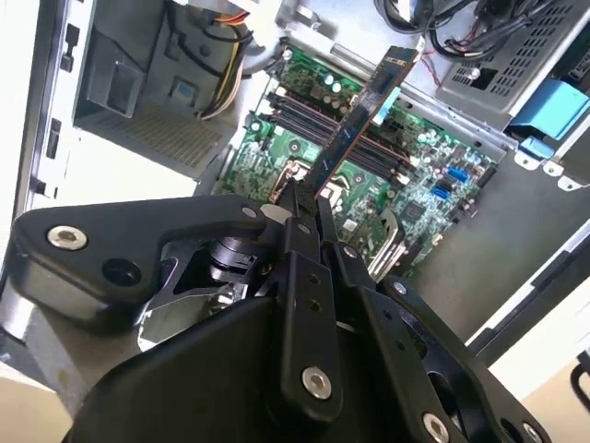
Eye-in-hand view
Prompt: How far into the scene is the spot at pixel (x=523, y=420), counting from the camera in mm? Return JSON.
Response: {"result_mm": 82}

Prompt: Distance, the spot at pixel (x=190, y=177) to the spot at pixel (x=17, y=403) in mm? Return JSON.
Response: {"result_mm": 2387}

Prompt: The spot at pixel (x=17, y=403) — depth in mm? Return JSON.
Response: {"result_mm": 1904}

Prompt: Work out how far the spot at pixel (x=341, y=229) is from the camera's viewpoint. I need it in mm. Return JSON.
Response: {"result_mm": 410}

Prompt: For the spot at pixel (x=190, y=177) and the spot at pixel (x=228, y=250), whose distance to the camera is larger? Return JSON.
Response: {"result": "spot at pixel (x=190, y=177)"}

